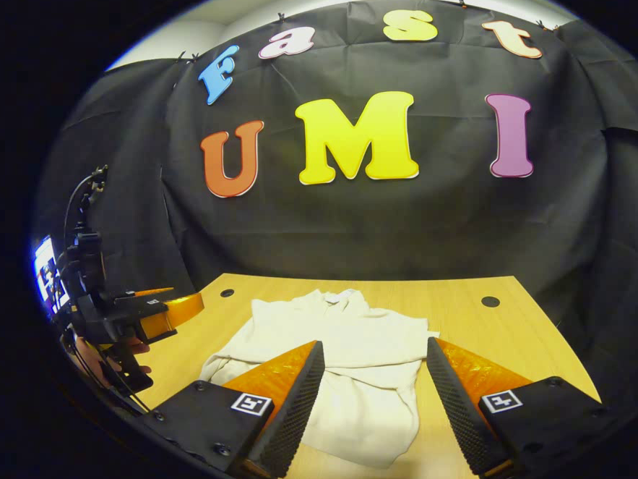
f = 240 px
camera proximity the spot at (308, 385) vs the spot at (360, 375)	The spot at (308, 385).
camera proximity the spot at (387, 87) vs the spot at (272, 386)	The spot at (272, 386).
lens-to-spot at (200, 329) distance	22.7 in.
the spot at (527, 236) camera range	19.7 in.
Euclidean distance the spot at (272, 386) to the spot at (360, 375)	12.5 in.
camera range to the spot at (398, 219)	25.4 in.
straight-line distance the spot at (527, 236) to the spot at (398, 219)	16.9 in.
